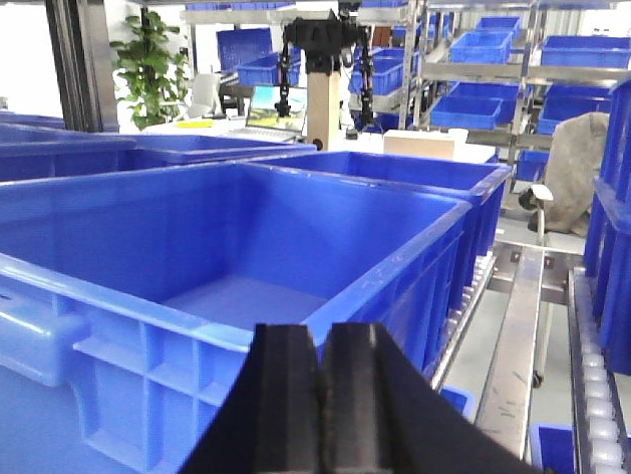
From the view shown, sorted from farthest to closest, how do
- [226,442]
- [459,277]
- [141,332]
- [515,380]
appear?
[459,277] > [515,380] > [141,332] > [226,442]

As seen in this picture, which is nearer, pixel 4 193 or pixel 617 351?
pixel 4 193

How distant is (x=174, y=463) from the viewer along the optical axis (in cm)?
23.3

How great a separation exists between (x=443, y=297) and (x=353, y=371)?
1.485 feet

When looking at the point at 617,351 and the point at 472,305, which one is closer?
the point at 617,351

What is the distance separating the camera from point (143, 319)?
8.02 inches

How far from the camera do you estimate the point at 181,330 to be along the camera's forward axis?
7.82 inches

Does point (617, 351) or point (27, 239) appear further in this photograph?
point (617, 351)

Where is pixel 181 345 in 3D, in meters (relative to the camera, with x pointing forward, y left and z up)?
(0.201, 0.054, -0.044)

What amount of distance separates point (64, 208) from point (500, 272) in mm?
744

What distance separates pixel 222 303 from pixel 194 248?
0.075m

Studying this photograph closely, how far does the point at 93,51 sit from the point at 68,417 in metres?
1.009

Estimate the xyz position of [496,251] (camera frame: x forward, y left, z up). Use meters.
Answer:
(0.957, -0.348, -0.028)

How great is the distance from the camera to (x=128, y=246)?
485 mm

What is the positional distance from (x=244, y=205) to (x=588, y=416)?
435 mm

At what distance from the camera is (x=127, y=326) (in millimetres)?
211

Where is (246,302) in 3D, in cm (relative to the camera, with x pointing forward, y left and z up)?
(61.4, 8.5, -8.1)

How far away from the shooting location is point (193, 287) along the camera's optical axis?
0.592 metres

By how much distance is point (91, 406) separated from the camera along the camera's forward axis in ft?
0.776

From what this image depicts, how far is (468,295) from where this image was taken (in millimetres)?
732

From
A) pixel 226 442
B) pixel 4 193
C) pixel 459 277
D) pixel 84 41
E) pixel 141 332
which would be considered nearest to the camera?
pixel 226 442

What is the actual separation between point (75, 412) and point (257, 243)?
0.410m

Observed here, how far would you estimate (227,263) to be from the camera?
63.9 cm
